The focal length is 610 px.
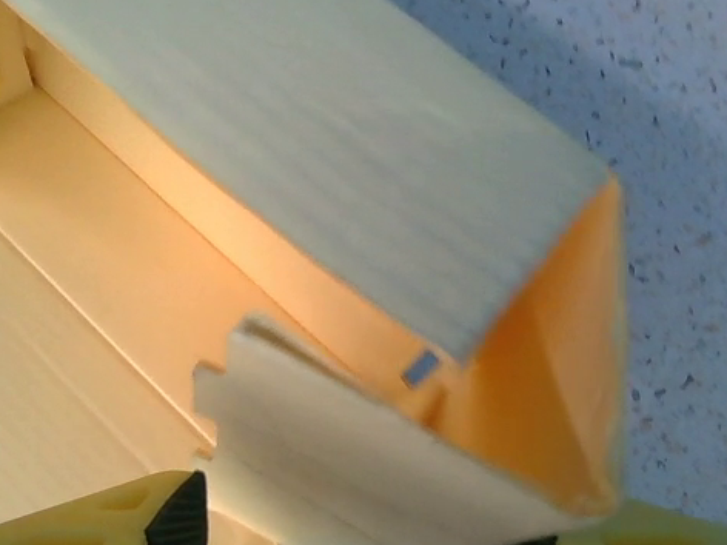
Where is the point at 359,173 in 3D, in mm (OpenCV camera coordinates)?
(-1, -13, 77)

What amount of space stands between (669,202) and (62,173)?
0.601 ft

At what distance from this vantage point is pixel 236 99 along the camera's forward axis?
0.08 meters

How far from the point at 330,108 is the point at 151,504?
0.06m

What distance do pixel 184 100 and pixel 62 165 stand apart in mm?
124

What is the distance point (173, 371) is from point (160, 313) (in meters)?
0.02

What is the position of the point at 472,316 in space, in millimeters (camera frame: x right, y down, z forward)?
(13, 5, 73)

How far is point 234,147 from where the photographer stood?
7.5 centimetres

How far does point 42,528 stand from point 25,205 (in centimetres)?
13.3

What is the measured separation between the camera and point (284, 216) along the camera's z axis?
0.07m

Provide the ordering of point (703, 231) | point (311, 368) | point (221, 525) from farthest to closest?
point (703, 231)
point (221, 525)
point (311, 368)

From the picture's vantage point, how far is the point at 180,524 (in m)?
0.08

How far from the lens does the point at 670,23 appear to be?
0.20 metres

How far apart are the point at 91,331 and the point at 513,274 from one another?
0.444ft

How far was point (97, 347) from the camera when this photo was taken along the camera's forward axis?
0.552 feet

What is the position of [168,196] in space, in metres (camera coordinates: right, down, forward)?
(-0.057, -0.022, 0.175)

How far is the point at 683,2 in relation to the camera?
197mm

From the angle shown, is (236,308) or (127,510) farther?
(236,308)

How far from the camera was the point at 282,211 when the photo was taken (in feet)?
0.24

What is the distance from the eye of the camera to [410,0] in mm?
194

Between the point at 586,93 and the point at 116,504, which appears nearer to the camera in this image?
the point at 116,504

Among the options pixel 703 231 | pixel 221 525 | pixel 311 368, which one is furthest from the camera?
pixel 703 231

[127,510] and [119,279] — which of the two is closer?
[127,510]
